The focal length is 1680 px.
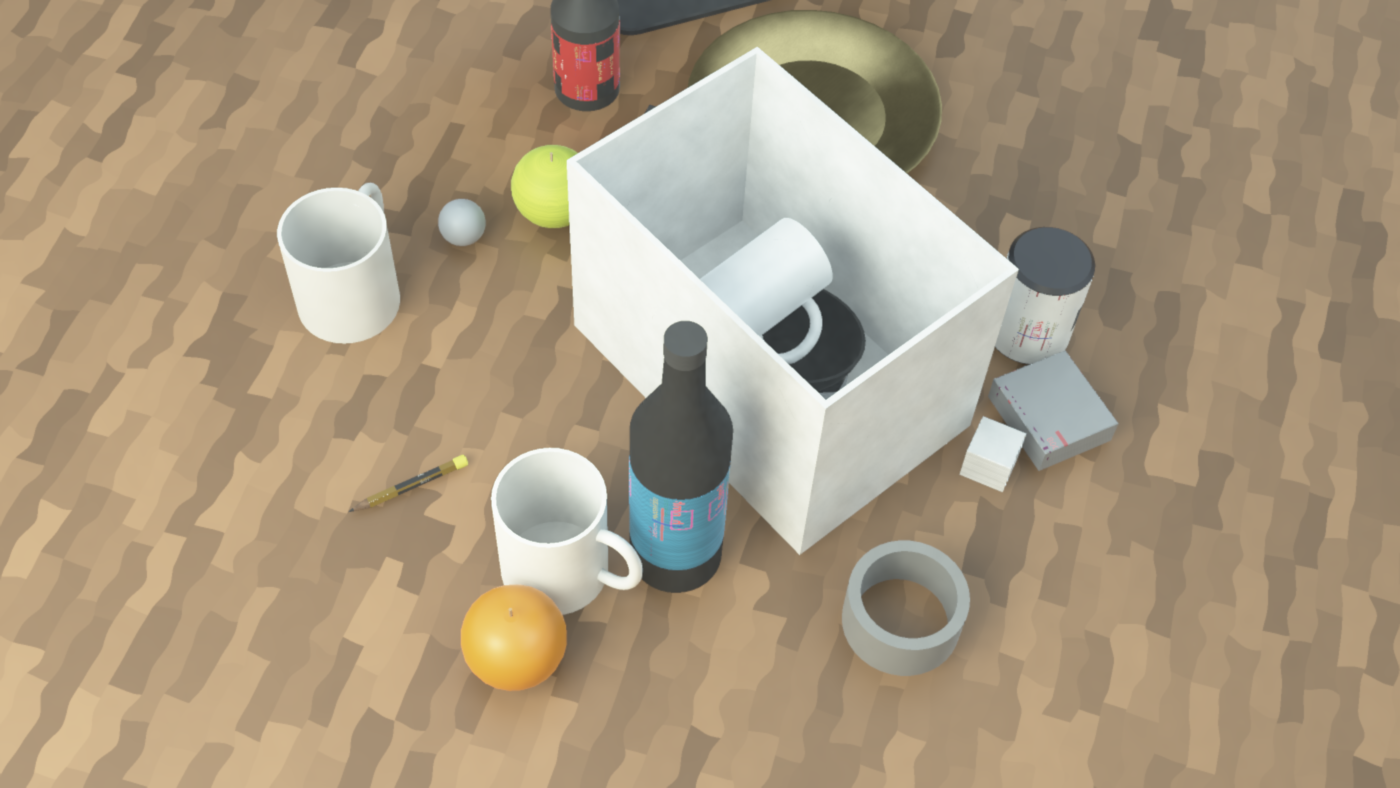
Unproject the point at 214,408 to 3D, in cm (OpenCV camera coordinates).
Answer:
(-41.6, 1.2, 144.4)

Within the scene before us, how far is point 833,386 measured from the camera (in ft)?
4.760

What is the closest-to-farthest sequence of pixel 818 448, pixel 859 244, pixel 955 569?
pixel 818 448 → pixel 955 569 → pixel 859 244

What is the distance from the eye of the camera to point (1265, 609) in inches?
54.01

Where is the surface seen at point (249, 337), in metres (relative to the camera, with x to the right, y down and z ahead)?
(-0.398, -0.050, 1.487)

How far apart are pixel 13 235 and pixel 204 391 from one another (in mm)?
261

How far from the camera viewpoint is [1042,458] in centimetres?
142.2

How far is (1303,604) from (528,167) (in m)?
0.763

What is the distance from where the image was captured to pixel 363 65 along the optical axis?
167.4 cm

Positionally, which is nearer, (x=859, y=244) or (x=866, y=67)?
(x=859, y=244)

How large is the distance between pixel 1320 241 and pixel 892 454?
518 millimetres

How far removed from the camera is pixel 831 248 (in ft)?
4.834

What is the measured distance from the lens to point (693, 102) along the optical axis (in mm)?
1381

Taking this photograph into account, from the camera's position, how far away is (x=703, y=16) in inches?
67.82

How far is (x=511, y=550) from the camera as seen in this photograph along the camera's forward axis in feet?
4.192

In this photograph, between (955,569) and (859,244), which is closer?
(955,569)

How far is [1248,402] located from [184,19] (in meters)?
1.097
